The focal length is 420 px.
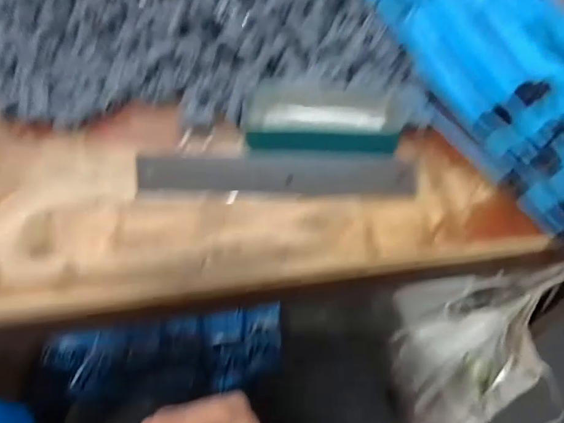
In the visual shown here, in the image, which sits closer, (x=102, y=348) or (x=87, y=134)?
(x=87, y=134)

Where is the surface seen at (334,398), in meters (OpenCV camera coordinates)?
(0.137, 0.489, 1.096)

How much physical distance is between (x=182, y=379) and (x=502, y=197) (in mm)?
805

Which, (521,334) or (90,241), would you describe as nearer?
(90,241)

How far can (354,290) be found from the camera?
111.4 centimetres

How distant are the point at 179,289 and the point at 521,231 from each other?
0.968 ft

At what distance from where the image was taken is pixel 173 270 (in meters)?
0.33

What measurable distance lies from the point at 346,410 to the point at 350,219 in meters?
0.88

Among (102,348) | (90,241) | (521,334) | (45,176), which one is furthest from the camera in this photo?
(102,348)

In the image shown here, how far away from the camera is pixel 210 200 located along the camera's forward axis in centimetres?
37.5

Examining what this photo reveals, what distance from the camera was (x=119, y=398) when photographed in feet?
2.86

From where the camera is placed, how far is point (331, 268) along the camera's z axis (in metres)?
0.34

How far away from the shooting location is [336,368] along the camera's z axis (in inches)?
43.54

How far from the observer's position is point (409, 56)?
461mm

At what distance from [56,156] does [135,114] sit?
90 mm

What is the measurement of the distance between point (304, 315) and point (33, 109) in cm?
85.5

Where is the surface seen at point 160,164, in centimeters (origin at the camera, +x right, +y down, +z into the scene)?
(-11.5, -4.4, 39.6)

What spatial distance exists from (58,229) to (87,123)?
0.13 m

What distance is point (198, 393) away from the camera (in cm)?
93.8

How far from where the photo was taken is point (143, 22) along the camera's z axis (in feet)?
1.56

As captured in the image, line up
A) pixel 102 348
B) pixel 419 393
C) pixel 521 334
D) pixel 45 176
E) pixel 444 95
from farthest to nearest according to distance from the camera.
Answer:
pixel 102 348
pixel 419 393
pixel 521 334
pixel 444 95
pixel 45 176

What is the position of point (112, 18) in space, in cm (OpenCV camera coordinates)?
(-20.2, -23.0, 49.8)

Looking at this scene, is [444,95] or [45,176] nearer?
[45,176]
